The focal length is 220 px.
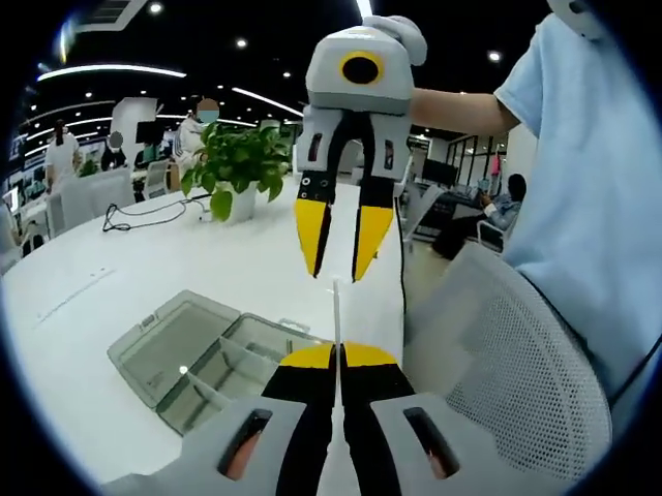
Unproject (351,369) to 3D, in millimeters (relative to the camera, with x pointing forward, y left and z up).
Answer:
(80, -6, -50)

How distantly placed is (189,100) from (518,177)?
644.8 centimetres

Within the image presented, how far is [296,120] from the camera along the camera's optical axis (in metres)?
4.949

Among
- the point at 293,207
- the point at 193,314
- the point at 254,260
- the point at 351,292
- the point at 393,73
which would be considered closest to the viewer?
the point at 393,73

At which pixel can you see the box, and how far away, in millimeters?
(167, 346), 170 millimeters

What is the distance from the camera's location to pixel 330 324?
296mm

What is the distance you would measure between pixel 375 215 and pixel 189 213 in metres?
0.765

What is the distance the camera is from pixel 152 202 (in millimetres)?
741

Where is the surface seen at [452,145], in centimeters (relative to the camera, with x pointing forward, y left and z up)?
(504.1, -327.1, 288.3)

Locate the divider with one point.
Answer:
(336,311)

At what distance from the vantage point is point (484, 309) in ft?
0.667

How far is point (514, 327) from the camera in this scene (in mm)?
155

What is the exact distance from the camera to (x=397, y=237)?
69.4cm

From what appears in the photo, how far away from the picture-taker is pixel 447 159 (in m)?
5.077

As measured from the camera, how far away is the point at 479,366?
6.84 inches

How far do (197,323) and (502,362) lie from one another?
0.346m

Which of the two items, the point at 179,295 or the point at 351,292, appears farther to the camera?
the point at 351,292

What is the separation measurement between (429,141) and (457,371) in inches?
244.55

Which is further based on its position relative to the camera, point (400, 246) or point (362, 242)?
point (400, 246)
